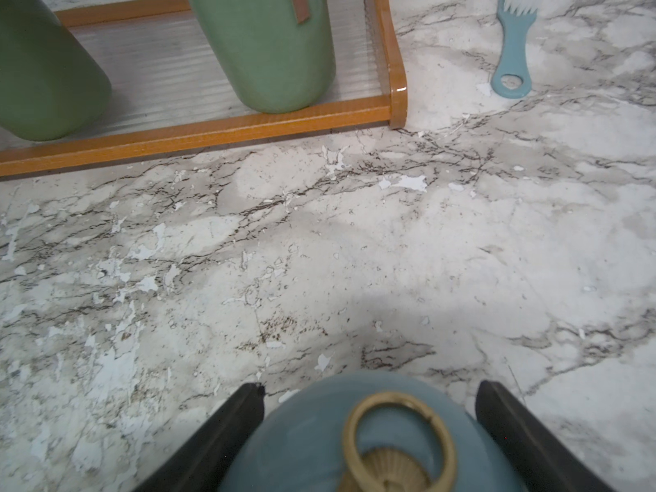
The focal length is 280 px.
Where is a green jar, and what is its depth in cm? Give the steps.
Pixel: (275, 53)
Edges: (216, 56), (333, 56)
Apparent span = 333 - 216 = 117 px
Actual span ≈ 7.2 cm
Depth = focal length * actual span / apparent span = 280 * 7.2 / 117 = 17.2 cm
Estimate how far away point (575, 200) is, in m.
0.176
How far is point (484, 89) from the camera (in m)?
0.221
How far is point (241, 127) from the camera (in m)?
0.183
